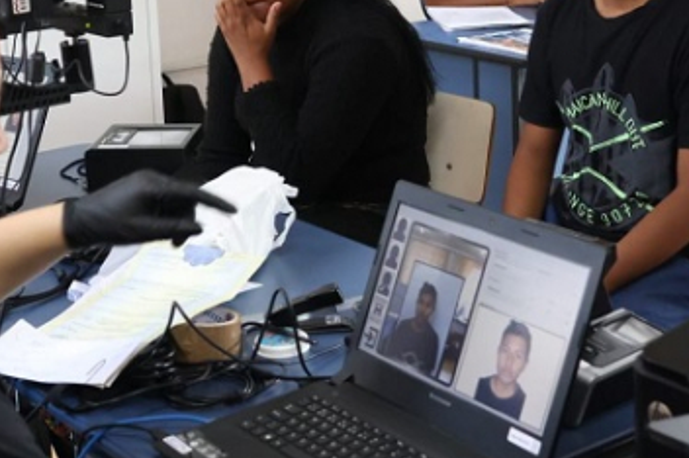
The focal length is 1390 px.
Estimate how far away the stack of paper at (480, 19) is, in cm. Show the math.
Opposite edges: (430, 19), (532, 18)
Actual size ≈ 27.6 cm
Size in pixels = √((532 − 430)² + (19 − 18)²) = 102 px
Distance = focal length × actual size ÷ size in pixels = 1390 × 27.6 ÷ 102 = 376.1 cm
